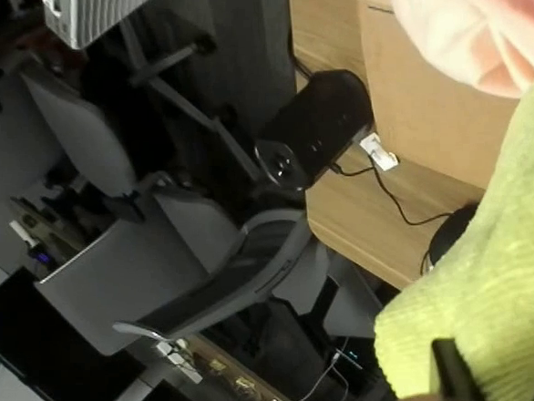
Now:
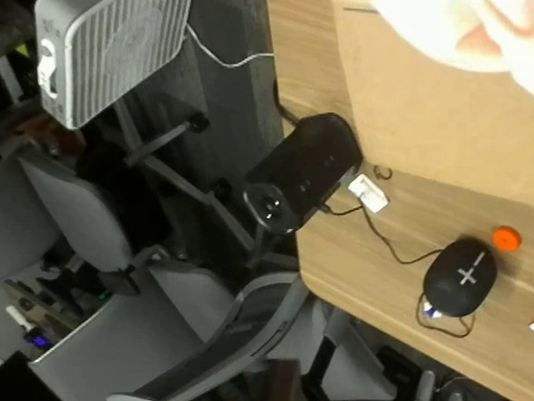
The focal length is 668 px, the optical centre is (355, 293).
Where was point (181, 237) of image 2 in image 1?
[185, 159]
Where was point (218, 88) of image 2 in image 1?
[227, 12]
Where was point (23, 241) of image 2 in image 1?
[26, 160]
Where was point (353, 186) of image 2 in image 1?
[364, 143]
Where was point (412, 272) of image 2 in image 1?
[420, 232]
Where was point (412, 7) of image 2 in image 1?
[438, 40]
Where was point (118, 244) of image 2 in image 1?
[122, 169]
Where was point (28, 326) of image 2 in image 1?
[32, 242]
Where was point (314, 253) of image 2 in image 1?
[322, 203]
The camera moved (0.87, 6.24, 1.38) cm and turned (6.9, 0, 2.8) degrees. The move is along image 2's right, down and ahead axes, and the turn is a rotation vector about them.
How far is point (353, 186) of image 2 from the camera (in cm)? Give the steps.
In image 1: (364, 143)
Lens distortion: small
Without the rotation = (364, 143) rotated by (-6.9, 0, -2.8) degrees = (359, 225)
Shift in y = 225 − 186 = 39 px
Pixels from centre = 225 − 293 = -68 px
Depth = (focal length × move down − pixels from centre × move ahead) / shift = (668 × 6.24 − (-68) × 1.38) / 39 = (4168.32 − (-93.84)) / 39 = 4262.16 / 39 = 109.3 cm
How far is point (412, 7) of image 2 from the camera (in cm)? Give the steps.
In image 1: (438, 40)
Lens distortion: small
Without the rotation = (438, 40) rotated by (-6.9, 0, -2.8) degrees = (425, 125)
Shift in y = 125 − 7 = 118 px
Pixels from centre = 125 − 293 = -168 px
Depth = (focal length × move down − pixels from centre × move ahead) / shift = (668 × 6.24 − (-168) × 1.38) / 118 = (4168.32 − (-231.84)) / 118 = 4400.16 / 118 = 37.3 cm
